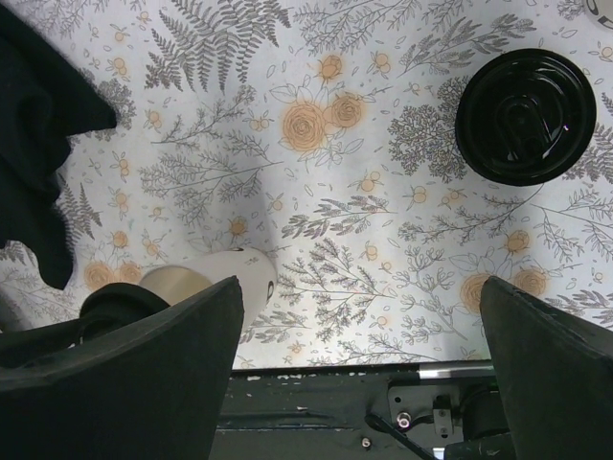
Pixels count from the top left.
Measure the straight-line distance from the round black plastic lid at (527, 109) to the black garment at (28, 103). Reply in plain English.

Straight-line distance, the round black plastic lid at (527, 109) to the black garment at (28, 103): 423 mm.

